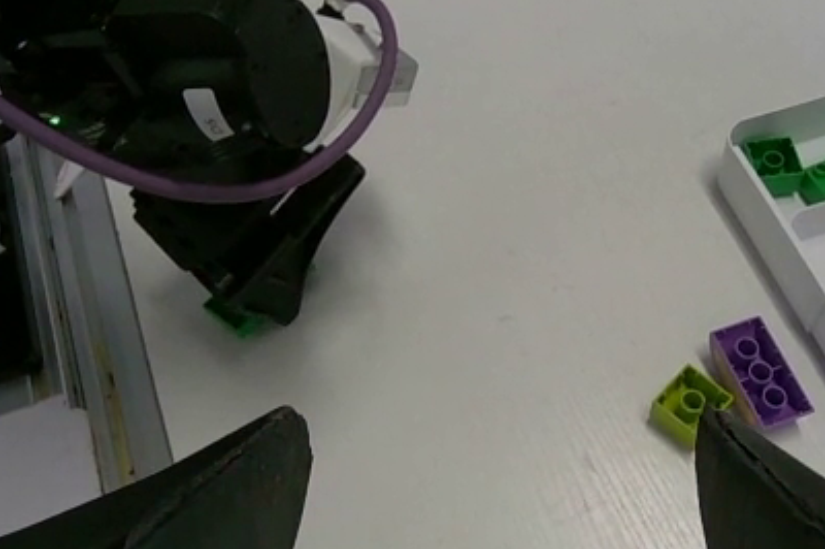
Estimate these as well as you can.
> If air were blown at the green brick at pixel [679, 409] from the photo's middle outward, which way would the green brick at pixel [679, 409] be pushed, right or left?
A) right B) left
A
> If the purple lego at pixel [751, 366] were slid left in the camera's view with the gripper held still, would the two get closer?
A) yes B) no
A
